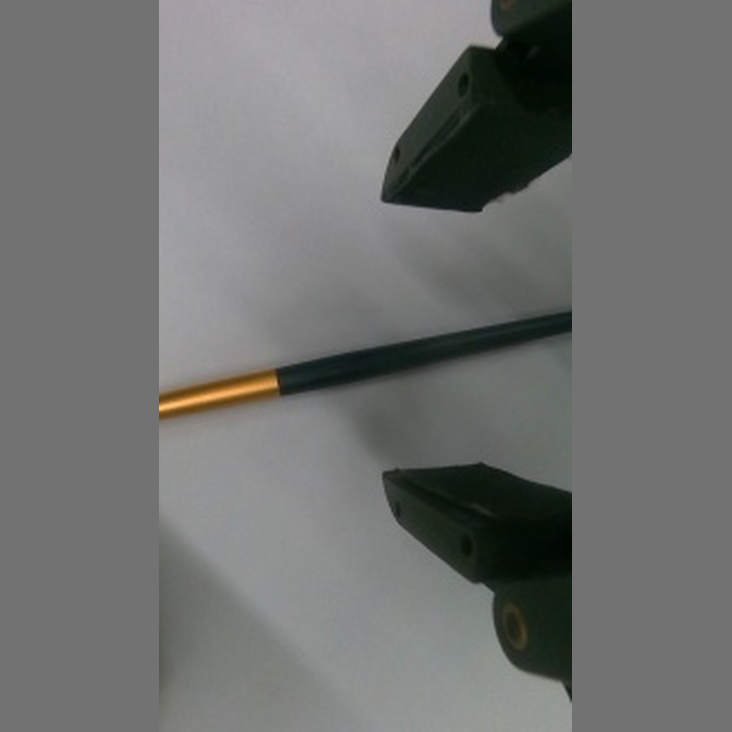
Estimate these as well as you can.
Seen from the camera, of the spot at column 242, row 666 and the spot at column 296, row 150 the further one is the spot at column 296, row 150.
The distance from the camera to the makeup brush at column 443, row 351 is 13.3 centimeters.
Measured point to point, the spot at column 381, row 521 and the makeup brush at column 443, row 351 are 4.9 centimeters apart.
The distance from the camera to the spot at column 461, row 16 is 15.7 centimeters.
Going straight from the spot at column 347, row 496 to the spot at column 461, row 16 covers 15.3 centimeters.
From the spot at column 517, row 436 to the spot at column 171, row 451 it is 9.2 centimeters.
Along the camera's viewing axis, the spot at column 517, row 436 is 13.4 centimeters out.
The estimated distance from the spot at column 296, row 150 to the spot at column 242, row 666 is 13.7 centimeters.
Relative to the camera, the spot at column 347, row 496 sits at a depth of 12.6 centimeters.
